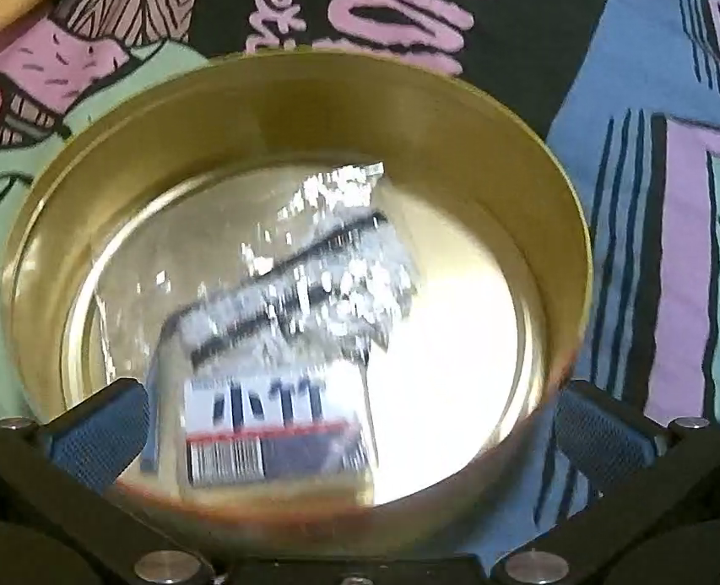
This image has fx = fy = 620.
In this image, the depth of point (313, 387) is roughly 10.8 inches.
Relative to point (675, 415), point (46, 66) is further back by 6.6 inches.
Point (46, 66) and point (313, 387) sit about 15.1 inches from each other.
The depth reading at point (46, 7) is 20.3 inches.
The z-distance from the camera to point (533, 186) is 12.3 inches.
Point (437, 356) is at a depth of 12.5 inches.
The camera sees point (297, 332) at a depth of 12.4 inches.
